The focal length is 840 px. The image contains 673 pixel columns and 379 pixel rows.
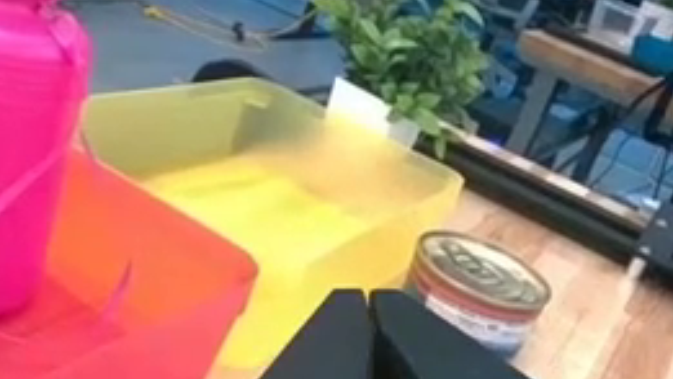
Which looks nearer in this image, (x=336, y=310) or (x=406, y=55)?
(x=336, y=310)

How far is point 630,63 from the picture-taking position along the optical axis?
2052 mm

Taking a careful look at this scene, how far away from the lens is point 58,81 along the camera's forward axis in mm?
336

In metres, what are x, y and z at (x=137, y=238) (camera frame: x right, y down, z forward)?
(-0.095, 0.023, 0.397)

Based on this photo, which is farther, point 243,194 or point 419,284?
point 243,194

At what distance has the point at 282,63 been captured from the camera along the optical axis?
4165 mm

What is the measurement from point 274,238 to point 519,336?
6.67 inches

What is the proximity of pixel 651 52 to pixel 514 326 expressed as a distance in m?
1.809

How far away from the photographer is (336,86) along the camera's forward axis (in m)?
0.731

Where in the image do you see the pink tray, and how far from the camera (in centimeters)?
(166, 287), 39.4 centimeters

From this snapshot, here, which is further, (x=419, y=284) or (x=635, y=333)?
(x=635, y=333)

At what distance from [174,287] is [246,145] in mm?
284

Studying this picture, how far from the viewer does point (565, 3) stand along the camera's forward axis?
11.730 feet

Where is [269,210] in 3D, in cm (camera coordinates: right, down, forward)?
(-4.9, 1.5, 60.0)

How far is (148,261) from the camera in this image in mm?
397

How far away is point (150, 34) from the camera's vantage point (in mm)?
3914

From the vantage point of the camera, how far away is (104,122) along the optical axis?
510 mm

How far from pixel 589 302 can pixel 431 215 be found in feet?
0.560
